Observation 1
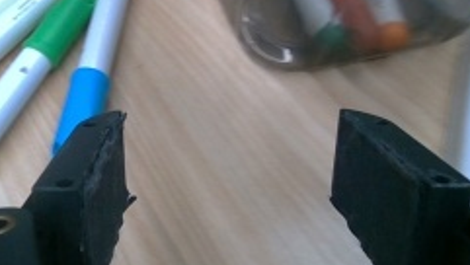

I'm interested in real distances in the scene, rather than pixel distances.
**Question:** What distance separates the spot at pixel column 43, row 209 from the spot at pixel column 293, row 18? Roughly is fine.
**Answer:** roughly 5 inches

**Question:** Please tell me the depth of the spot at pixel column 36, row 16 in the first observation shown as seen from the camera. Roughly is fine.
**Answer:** roughly 8 inches

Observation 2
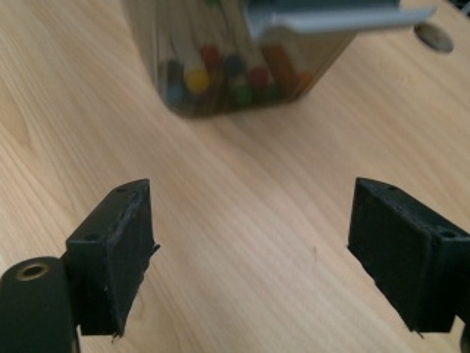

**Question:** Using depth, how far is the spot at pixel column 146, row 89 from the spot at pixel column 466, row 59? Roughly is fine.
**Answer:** roughly 14 inches

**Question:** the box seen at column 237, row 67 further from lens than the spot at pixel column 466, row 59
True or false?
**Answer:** false

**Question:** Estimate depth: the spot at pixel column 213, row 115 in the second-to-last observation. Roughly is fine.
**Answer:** roughly 8 inches

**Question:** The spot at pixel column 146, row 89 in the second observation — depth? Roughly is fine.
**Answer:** roughly 9 inches

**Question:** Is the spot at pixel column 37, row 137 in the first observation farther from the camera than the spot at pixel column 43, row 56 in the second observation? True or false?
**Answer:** false

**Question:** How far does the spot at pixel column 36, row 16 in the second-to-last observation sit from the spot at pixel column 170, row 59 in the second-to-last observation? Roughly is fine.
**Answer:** roughly 3 inches

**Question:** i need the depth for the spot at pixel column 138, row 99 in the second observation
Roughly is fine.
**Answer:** roughly 9 inches

